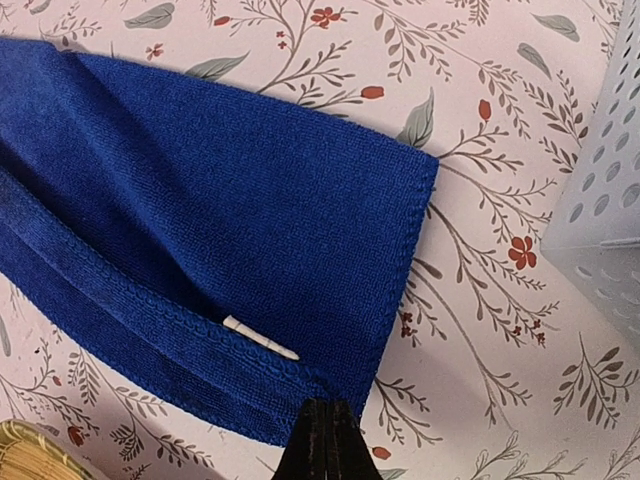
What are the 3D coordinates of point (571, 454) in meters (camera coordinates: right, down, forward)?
(0.126, 0.109, 0.115)

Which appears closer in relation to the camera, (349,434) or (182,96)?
(349,434)

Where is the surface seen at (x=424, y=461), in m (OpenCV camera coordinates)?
(0.044, 0.096, 0.121)

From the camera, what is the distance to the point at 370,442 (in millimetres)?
123

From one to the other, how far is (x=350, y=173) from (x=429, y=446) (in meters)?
0.117

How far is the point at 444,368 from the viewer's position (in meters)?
0.124

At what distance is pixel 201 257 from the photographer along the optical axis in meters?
0.121

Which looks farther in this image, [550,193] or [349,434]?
[550,193]

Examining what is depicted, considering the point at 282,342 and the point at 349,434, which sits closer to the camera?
the point at 349,434

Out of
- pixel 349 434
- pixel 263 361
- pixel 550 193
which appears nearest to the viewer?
pixel 349 434

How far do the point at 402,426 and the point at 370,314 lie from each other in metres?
0.052

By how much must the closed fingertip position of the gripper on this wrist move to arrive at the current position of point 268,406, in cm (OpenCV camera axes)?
(-2.0, 0.7, 1.7)

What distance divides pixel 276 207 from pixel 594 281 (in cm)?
12.4

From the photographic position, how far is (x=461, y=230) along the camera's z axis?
128 millimetres

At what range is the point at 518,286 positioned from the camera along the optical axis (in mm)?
124

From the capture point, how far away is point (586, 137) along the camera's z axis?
0.124 m

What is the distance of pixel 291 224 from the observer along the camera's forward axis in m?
0.122

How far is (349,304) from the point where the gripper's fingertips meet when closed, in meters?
0.039

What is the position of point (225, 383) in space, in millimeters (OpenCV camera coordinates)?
(-34, 52, 111)

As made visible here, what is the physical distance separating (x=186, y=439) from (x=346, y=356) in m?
0.085

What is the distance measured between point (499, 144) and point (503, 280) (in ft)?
0.189

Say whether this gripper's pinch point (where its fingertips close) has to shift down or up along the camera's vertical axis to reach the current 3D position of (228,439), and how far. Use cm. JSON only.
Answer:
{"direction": "down", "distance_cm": 3.5}

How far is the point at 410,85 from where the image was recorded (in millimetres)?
133

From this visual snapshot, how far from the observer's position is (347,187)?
12.3 centimetres

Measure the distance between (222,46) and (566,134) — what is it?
0.168m

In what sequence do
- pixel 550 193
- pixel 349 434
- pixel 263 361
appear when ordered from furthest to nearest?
pixel 550 193
pixel 263 361
pixel 349 434

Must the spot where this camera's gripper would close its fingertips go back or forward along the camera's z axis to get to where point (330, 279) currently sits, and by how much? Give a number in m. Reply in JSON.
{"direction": "forward", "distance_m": 0.026}
